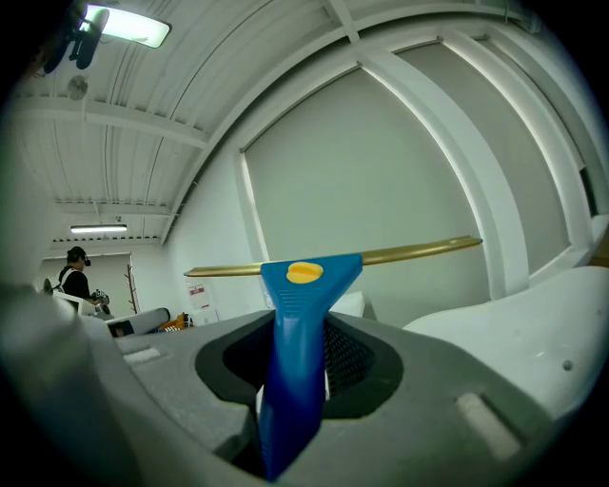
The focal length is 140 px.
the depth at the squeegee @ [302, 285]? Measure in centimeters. Roughly 10.3 centimetres.
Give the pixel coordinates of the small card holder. No small card holder in view.
